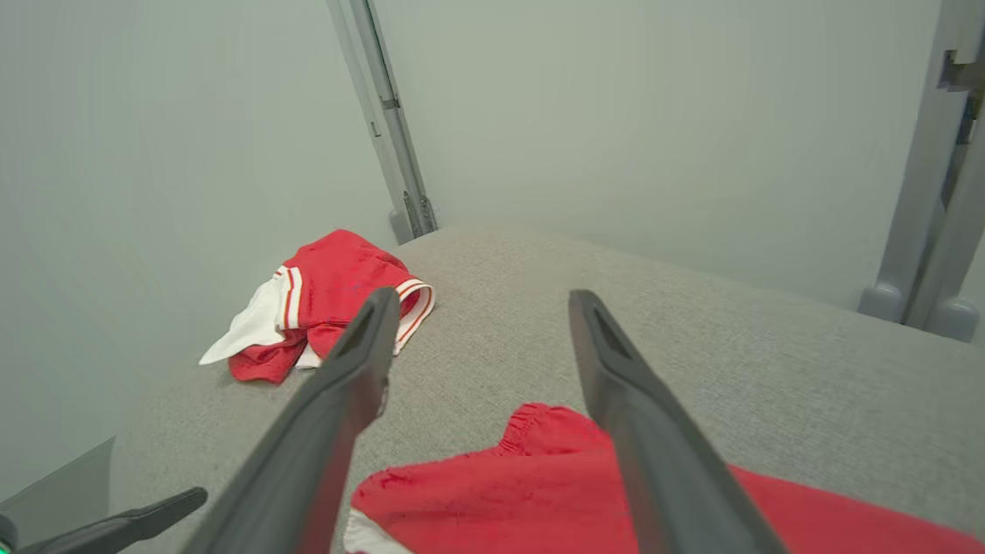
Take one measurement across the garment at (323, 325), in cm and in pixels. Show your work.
Real size ≈ 15.7 cm
Opposite edges: (277, 382), (384, 251)
Size in the image = sqrt((384 - 277)^2 + (382 - 251)^2) = 169 px
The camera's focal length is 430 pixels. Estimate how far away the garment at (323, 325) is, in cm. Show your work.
Distance from the camera = focal length * real size / size in the image = 430 * 15.7 / 169 = 39.9 cm
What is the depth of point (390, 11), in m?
0.928
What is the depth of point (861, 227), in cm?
50.5
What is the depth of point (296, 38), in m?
0.859
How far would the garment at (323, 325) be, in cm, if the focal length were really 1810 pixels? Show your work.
Distance from the camera = focal length * real size / size in the image = 1810 * 15.7 / 169 = 168.1 cm
